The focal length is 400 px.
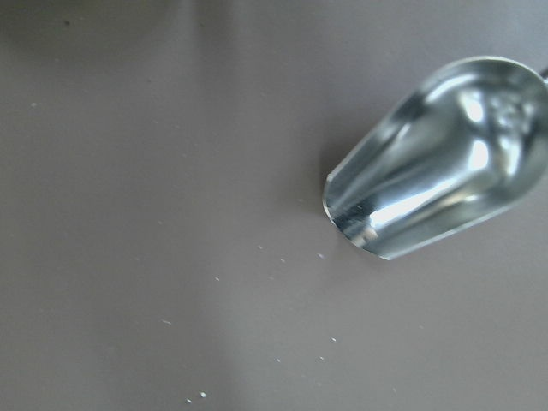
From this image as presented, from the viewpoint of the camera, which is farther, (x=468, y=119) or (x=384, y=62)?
(x=384, y=62)

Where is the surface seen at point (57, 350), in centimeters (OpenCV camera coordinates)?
(-15.3, 10.3, 27.9)

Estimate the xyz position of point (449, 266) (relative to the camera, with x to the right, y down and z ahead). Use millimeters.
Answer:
(126, 45, 286)

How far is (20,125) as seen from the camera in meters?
0.27

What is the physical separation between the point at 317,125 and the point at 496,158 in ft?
0.38

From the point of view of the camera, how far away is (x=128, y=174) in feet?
0.89

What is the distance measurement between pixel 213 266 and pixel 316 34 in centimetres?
17.5

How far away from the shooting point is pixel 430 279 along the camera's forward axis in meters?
0.29

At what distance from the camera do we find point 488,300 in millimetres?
289

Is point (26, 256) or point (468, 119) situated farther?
point (26, 256)

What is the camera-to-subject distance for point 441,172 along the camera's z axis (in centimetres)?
25.7

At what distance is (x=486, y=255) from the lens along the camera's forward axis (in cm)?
28.7

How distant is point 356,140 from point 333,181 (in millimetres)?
36

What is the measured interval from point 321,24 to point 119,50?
0.449 feet

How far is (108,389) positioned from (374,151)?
24.9 cm

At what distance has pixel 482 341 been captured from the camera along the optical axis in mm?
292

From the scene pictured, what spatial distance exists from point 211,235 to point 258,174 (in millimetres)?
54

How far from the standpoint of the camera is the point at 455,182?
10.13 inches

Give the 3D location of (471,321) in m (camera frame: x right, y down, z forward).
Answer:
(0.144, 0.086, 0.290)

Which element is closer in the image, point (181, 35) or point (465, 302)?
point (181, 35)

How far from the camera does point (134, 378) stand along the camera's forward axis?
0.928 feet
